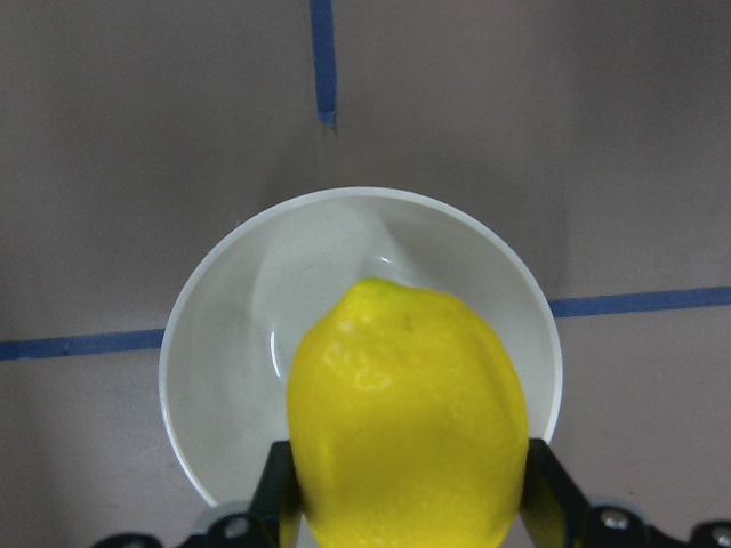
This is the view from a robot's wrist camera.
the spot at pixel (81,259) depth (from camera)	10 inches.
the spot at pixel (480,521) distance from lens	5 inches.
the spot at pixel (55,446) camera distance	11 inches.
